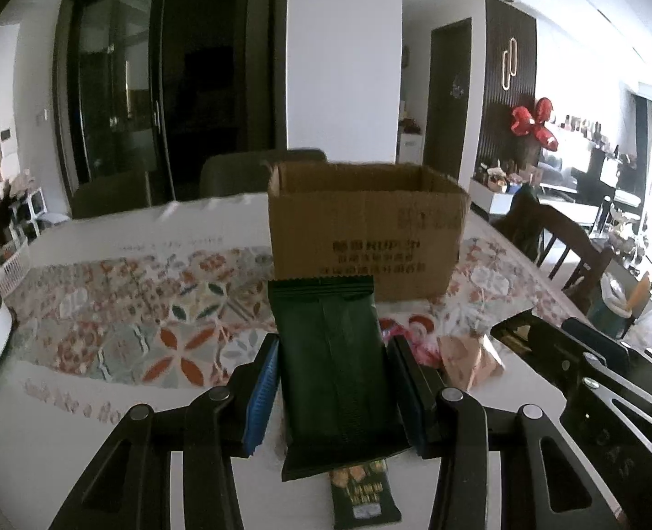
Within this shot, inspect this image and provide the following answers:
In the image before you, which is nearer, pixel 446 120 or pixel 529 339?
pixel 529 339

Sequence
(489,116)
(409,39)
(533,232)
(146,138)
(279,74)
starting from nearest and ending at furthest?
1. (533,232)
2. (279,74)
3. (146,138)
4. (489,116)
5. (409,39)

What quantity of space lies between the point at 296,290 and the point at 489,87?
2782 mm

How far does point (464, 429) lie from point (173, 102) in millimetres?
1807

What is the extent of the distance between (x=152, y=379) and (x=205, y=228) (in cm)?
37.8

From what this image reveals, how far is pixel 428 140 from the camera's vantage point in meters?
3.167

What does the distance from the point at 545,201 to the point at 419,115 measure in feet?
6.658

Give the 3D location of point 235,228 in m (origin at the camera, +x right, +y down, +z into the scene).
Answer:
(-0.188, -0.076, 0.559)

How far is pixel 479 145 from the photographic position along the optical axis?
2.173 metres

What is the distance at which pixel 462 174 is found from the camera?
2.522 m

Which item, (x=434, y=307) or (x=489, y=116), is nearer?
(x=434, y=307)

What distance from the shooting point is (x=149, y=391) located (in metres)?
0.237

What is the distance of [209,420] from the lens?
62 mm

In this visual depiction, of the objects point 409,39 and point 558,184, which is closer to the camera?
point 558,184

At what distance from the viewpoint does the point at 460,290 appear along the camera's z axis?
0.384 m

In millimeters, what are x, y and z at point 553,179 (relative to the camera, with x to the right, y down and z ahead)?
(2526, -973, 2278)

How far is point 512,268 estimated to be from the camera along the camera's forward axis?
0.435 m

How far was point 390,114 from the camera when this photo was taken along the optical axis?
4.347 ft

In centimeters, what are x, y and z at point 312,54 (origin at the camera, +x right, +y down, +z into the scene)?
(-7.6, -104.0, 110.6)

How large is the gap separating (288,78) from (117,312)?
1299mm

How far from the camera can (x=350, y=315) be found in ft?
0.402

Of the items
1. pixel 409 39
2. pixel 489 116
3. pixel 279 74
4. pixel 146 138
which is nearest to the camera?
pixel 279 74
